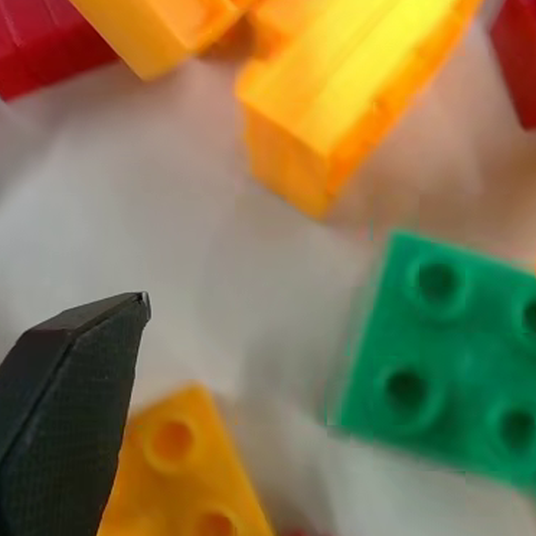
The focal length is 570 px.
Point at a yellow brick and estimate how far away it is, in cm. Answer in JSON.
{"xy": [185, 529], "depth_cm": 9.4}
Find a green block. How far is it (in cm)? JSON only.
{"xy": [463, 358], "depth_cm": 8.5}
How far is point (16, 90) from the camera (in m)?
0.126
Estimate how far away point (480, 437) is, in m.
0.083
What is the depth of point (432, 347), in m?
0.085
